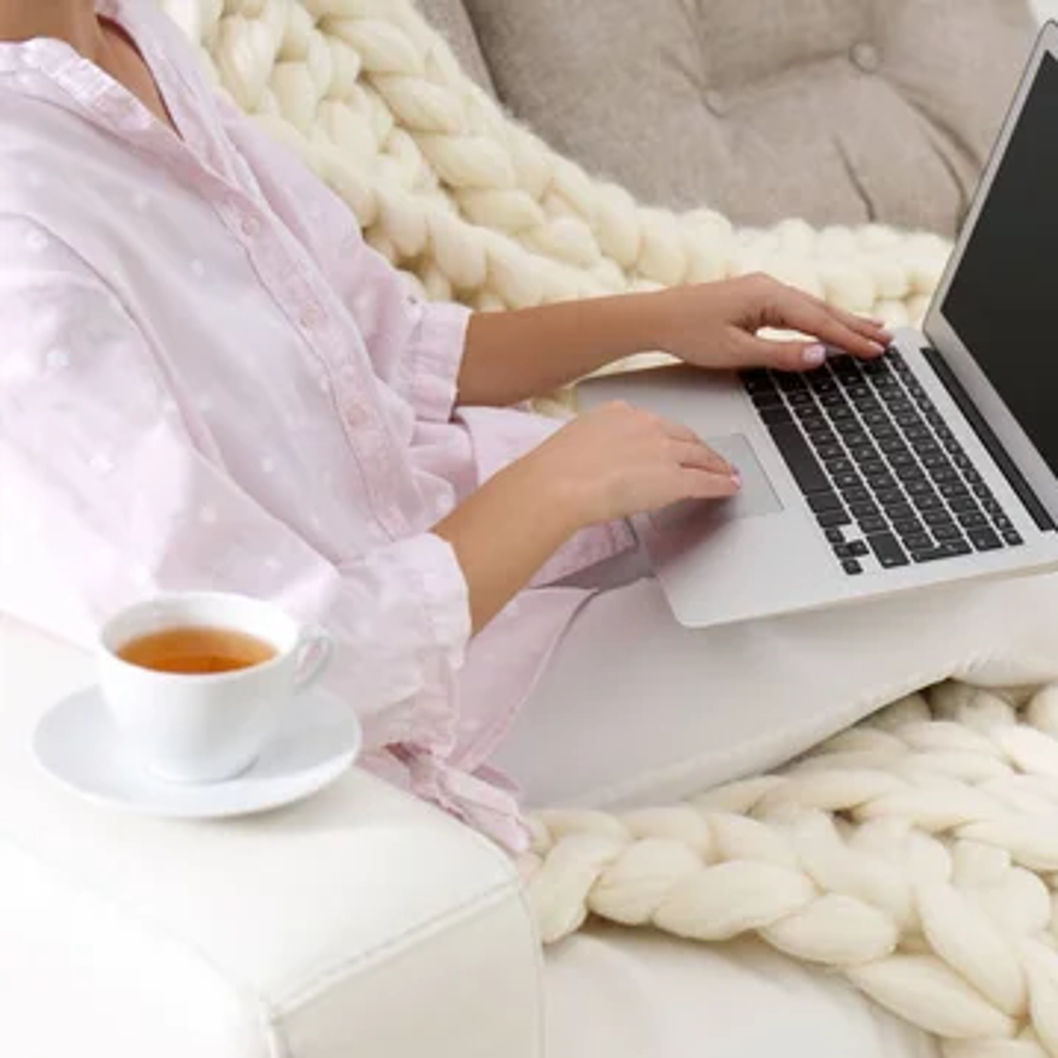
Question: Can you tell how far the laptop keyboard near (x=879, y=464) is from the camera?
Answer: 207.9 centimeters

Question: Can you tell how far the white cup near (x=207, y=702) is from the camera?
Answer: 155.0 centimeters

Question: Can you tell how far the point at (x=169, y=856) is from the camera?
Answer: 154.9 centimeters

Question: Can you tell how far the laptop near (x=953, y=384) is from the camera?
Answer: 221.8 centimeters

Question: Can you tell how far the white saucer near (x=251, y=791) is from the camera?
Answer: 157.4 centimeters

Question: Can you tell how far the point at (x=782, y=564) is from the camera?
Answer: 196.3 centimeters

